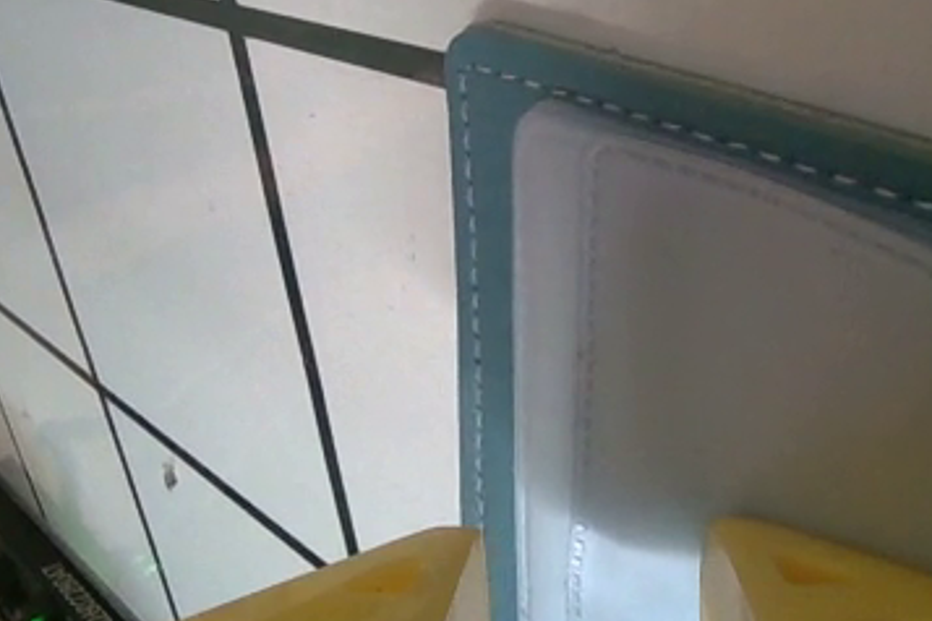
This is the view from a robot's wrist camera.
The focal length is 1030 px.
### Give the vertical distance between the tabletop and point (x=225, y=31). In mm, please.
0 millimetres.

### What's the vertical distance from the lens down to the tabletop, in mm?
62 millimetres.

